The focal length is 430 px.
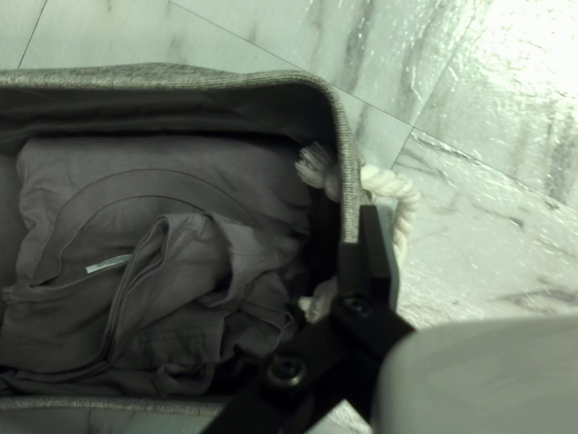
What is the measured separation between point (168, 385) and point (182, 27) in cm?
27.1

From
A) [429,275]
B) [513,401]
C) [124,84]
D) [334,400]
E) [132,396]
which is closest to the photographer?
[513,401]

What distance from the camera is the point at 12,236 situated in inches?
14.92

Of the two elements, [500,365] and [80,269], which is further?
[80,269]

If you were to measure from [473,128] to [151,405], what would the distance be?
30.3cm

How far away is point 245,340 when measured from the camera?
316 millimetres

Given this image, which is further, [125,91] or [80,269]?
[80,269]

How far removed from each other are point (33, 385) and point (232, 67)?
0.908 ft

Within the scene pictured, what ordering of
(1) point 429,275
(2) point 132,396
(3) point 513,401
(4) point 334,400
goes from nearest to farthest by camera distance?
(3) point 513,401 → (4) point 334,400 → (2) point 132,396 → (1) point 429,275

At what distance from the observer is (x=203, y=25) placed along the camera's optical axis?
356 millimetres

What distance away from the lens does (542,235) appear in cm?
33.3

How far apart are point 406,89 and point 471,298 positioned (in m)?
0.178

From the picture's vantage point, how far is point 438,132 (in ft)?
1.113

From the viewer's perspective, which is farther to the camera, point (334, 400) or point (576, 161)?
point (576, 161)

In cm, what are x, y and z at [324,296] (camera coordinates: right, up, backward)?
(2.2, -5.0, -26.6)

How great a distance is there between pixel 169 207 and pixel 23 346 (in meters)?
0.144

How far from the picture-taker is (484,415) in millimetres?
60

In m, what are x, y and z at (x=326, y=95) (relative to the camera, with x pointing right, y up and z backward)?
(0.022, 0.068, -0.244)

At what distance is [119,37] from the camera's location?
14.37 inches

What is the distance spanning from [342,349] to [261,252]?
0.664 ft

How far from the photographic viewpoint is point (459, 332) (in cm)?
7.3

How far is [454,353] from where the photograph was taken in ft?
0.227

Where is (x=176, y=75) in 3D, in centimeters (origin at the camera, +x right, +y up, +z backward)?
(-7.0, 8.9, -28.1)
